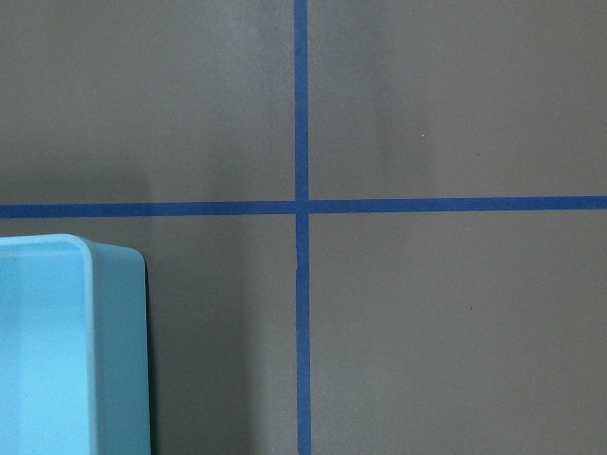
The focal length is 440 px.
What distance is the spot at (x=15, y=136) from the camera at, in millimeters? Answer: 334 millimeters
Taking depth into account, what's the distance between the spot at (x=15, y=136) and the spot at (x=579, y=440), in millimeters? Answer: 489 millimeters
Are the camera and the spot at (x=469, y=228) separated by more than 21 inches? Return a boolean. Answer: false
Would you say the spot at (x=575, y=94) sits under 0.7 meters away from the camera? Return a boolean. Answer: true
